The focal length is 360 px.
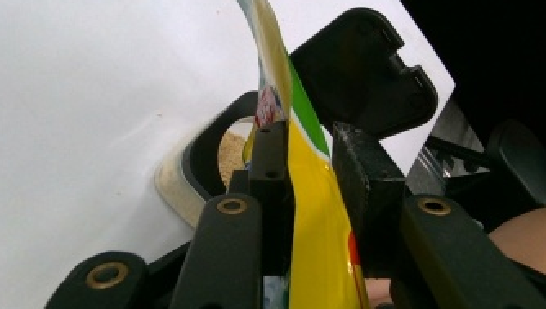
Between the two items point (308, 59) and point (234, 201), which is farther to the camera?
point (308, 59)

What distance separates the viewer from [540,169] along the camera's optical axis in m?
0.433

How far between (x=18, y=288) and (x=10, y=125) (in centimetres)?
9.7

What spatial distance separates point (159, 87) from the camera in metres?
0.271

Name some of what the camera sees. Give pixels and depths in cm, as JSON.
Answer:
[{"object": "yellow bag", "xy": [321, 252], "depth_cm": 7.8}]

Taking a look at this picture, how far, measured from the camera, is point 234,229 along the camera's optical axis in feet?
0.221

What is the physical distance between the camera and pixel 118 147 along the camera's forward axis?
248 mm

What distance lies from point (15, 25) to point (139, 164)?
119 mm

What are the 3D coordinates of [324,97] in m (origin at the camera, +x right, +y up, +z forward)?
(0.031, 0.035, 0.214)

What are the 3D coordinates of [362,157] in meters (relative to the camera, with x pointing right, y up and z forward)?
(0.022, -0.001, 0.089)

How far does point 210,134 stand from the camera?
0.659ft

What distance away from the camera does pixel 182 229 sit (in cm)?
26.1

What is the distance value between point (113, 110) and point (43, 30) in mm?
68

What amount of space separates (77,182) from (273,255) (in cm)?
19.4

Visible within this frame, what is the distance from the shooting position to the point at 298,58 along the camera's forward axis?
0.678 feet

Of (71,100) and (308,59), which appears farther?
(71,100)

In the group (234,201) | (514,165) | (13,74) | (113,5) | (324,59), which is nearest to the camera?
(234,201)

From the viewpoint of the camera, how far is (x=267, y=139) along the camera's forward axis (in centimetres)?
9.9
